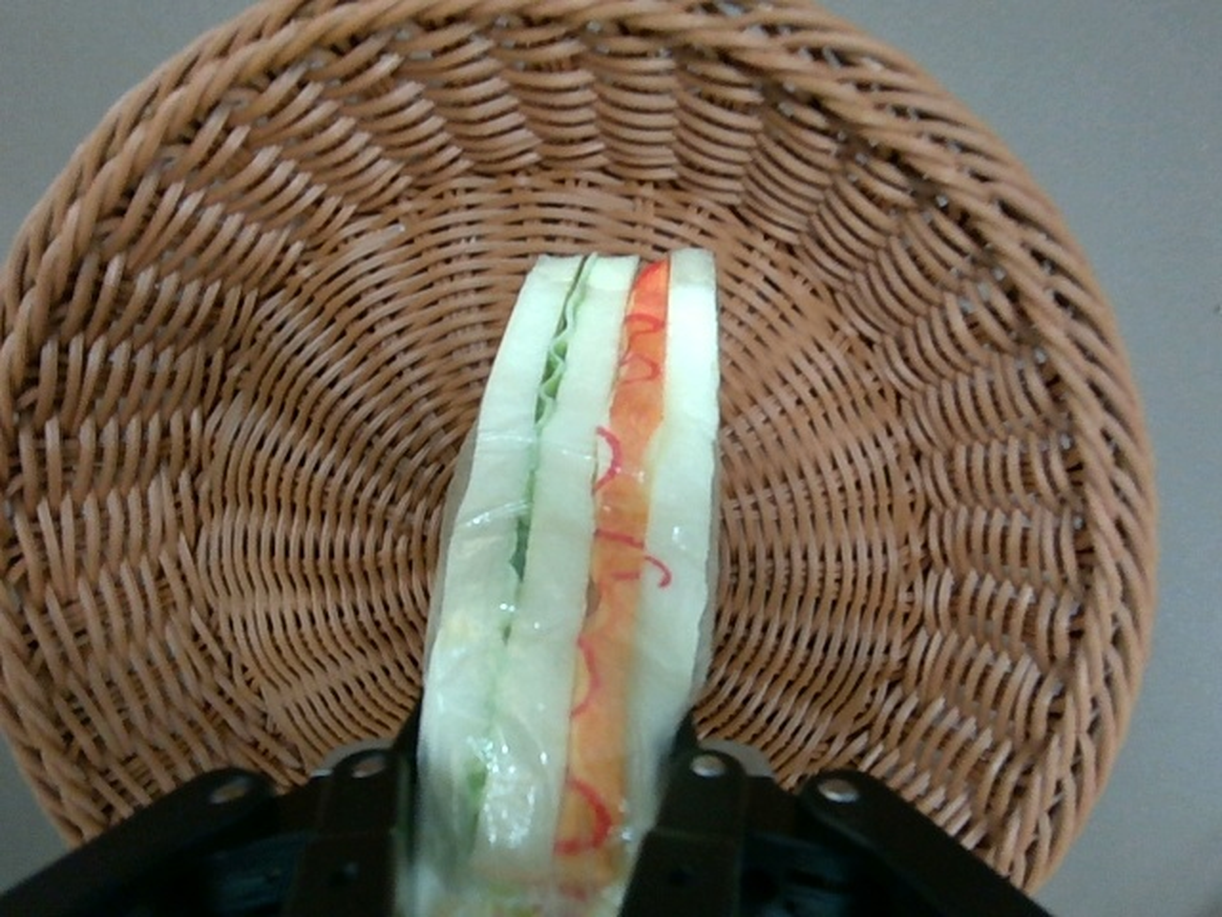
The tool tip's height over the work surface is 2.9 in.
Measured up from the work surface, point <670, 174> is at 0.7 in.
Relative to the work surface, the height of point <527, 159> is 0.6 in.
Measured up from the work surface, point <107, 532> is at 1.2 in.
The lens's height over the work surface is 8.9 in.
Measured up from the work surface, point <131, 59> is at 0.0 in.
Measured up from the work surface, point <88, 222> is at 2.2 in.
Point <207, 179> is 1.7 in above the work surface.
